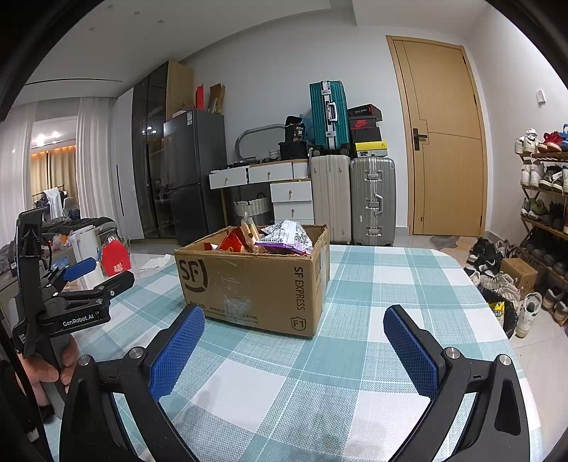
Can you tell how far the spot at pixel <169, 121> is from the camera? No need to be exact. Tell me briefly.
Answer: 2.2 m or so.
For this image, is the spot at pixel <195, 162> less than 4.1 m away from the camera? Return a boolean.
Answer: true
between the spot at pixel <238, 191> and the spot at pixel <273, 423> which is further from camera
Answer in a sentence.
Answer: The spot at pixel <238, 191> is the more distant one.
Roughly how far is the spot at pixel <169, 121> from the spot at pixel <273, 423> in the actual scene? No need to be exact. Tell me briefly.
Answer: Around 3.2 m, point to point.
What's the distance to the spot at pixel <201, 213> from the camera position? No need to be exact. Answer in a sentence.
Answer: The spot at pixel <201, 213> sits about 2.4 m away.
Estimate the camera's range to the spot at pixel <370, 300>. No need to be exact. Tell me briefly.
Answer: Somewhere near 0.3 m.
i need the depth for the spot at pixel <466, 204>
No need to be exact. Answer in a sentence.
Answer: I'd estimate 1.9 m.
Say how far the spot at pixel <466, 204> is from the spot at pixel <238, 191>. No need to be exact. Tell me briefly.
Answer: Around 2.7 m.
